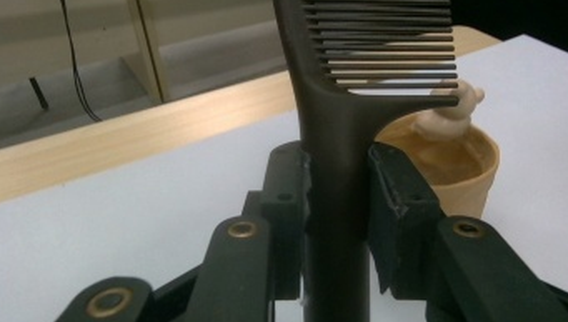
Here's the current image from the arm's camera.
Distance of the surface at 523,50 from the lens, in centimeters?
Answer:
46.6 cm, roughly.
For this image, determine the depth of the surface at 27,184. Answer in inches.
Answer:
12.3 in, roughly.
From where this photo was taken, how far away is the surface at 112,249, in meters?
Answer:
0.243 m.
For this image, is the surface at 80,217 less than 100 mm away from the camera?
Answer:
No
